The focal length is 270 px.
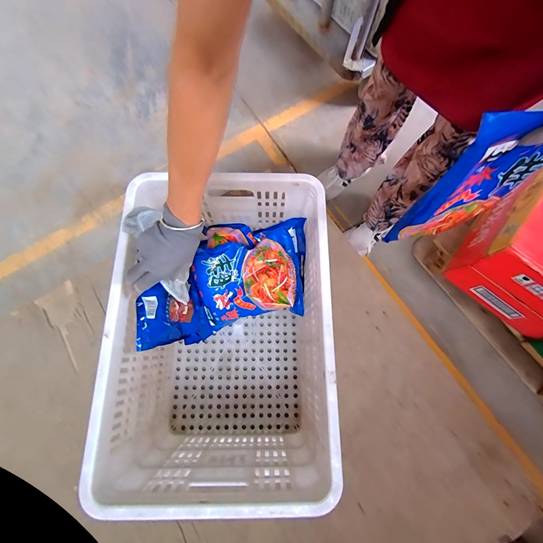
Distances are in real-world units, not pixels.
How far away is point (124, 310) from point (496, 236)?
0.786m

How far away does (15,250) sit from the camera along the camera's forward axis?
3.061ft

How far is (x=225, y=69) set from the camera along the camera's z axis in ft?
0.911

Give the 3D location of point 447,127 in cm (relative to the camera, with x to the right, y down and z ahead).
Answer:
(32.5, -26.5, 49.9)

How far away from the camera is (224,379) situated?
0.667 meters

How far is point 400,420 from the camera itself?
647mm

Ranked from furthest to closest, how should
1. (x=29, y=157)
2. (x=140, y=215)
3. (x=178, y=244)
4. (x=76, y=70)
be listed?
(x=76, y=70) → (x=29, y=157) → (x=140, y=215) → (x=178, y=244)

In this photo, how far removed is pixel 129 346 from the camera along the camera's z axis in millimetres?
469

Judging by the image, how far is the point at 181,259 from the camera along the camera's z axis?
0.424 m

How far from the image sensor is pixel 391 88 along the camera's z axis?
566mm

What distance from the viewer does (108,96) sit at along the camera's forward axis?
3.717ft

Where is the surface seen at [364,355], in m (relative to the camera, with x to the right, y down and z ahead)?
(0.244, 0.219, 0.707)

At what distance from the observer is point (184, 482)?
1.370ft

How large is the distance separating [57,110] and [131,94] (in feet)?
0.977

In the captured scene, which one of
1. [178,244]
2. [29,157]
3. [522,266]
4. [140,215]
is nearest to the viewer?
[178,244]

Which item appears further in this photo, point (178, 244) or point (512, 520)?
point (512, 520)

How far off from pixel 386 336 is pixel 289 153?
731mm

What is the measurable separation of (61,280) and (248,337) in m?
0.617

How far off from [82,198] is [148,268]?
733 millimetres

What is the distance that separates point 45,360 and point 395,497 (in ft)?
2.988

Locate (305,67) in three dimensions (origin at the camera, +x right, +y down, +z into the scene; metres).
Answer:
(0.145, -0.884, 1.169)

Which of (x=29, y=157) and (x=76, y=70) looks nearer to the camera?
(x=29, y=157)

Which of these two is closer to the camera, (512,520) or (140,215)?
(140,215)
